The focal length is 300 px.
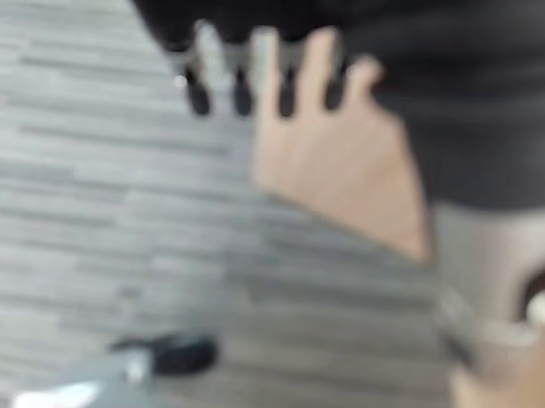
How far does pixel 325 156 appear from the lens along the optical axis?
0.380m

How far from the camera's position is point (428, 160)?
97mm

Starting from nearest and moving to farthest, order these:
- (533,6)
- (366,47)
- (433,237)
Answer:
(533,6)
(366,47)
(433,237)

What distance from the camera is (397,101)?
3.53 inches

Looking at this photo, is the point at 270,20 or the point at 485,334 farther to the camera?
the point at 485,334

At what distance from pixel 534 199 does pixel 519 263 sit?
28mm

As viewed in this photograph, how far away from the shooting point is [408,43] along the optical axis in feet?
0.260

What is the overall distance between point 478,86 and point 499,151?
0.020m

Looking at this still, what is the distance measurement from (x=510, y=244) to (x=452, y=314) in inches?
1.97

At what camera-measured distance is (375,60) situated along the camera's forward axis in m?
0.090

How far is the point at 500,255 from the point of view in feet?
0.349

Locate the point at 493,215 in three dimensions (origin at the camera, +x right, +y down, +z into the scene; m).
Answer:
(0.069, 0.004, 0.097)

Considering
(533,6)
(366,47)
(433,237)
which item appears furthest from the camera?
(433,237)

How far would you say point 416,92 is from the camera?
0.279 ft

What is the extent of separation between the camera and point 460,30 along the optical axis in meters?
0.069

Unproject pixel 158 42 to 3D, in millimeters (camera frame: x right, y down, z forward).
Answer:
(-36, -51, 97)

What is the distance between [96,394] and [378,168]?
0.362 metres

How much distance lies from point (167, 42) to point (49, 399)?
1.129ft

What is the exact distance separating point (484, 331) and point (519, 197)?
0.239 feet

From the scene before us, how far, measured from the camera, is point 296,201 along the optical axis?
516 millimetres

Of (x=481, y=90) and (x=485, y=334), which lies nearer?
(x=481, y=90)

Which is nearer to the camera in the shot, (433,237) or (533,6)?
(533,6)

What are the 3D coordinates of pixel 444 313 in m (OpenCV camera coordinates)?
(0.079, 0.051, 0.141)
